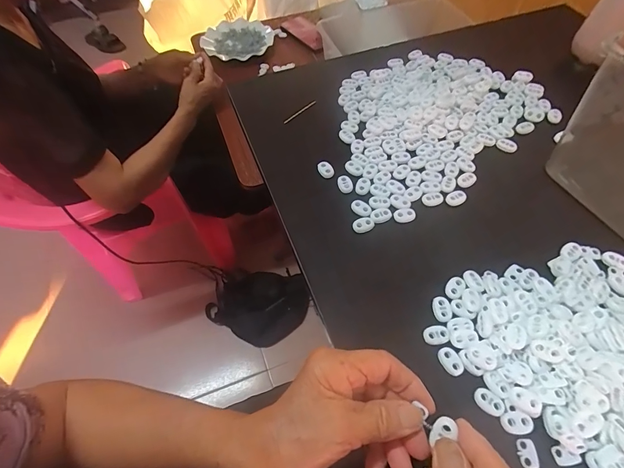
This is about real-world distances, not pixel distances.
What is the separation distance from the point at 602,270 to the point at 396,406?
0.255 m

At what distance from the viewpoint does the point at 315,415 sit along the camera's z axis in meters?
0.214

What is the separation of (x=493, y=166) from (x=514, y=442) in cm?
28.2

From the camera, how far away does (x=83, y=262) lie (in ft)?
3.907

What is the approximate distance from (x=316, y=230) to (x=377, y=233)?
67mm

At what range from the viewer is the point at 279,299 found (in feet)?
3.553

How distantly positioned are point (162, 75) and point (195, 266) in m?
0.549

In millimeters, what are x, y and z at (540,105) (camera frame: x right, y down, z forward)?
(295, -167, 463)

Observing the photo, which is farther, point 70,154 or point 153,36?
point 153,36

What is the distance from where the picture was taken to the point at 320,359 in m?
0.228

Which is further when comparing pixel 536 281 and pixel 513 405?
pixel 536 281

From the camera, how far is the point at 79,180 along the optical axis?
60.1 cm

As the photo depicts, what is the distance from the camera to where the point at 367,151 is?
1.366ft

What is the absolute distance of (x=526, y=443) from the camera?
0.271m

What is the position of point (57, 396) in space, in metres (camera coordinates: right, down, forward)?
(-0.216, 0.138, 0.290)

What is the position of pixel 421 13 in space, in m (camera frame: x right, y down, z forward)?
(0.249, -0.503, 0.797)

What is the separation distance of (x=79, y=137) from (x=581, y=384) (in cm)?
74.2

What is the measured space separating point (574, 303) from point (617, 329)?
3.3cm

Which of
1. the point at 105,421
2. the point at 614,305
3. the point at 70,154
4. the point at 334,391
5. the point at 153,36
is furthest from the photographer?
the point at 153,36

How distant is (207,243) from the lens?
1.030 m

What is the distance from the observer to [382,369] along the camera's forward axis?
23.1cm

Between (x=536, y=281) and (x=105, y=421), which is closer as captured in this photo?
(x=105, y=421)

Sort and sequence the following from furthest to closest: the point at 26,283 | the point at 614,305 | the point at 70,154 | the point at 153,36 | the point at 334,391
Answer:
1. the point at 26,283
2. the point at 153,36
3. the point at 70,154
4. the point at 614,305
5. the point at 334,391
